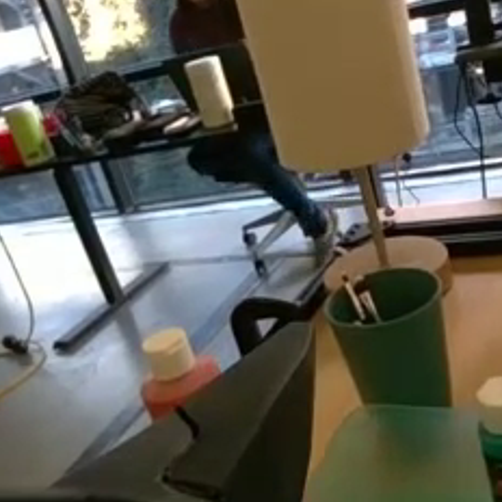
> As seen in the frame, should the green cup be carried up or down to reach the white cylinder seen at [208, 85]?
up
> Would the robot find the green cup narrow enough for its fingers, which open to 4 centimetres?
no
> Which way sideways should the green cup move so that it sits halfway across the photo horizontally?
left
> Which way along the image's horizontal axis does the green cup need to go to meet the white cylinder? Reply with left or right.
left
